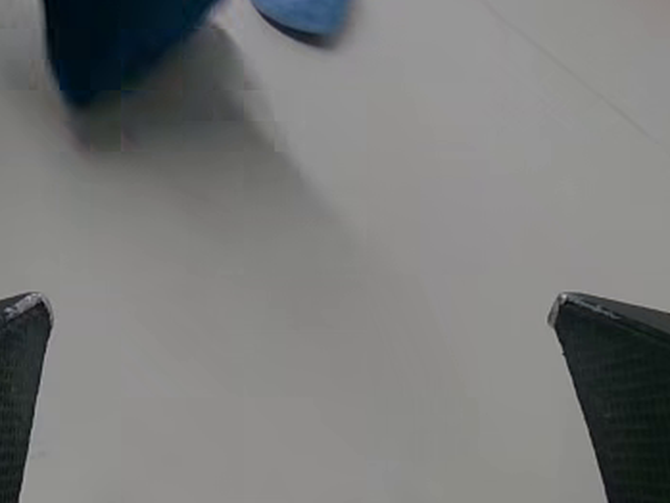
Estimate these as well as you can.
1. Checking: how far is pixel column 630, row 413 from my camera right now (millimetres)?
About 89 mm
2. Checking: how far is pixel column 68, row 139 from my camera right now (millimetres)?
About 290 mm
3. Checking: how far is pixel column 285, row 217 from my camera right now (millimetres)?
About 284 mm
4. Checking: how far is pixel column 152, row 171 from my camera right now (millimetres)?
About 287 mm
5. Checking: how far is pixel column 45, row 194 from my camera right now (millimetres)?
About 267 mm
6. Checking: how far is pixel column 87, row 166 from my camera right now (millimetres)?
About 281 mm
